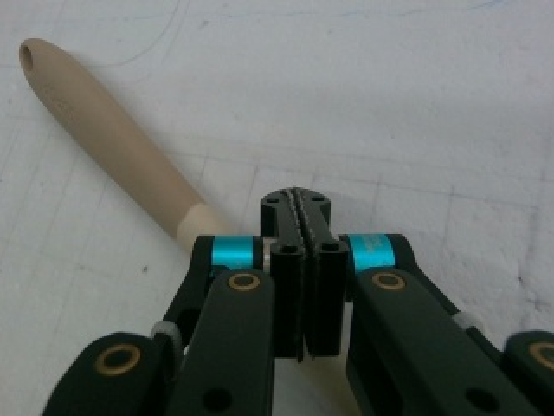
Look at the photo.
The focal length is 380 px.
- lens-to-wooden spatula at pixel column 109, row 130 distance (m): 0.126
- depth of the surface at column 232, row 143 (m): 0.129
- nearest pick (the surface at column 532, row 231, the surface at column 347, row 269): surface at column 347, row 269
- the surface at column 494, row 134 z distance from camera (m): 0.108
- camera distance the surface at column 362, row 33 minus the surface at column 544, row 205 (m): 0.026
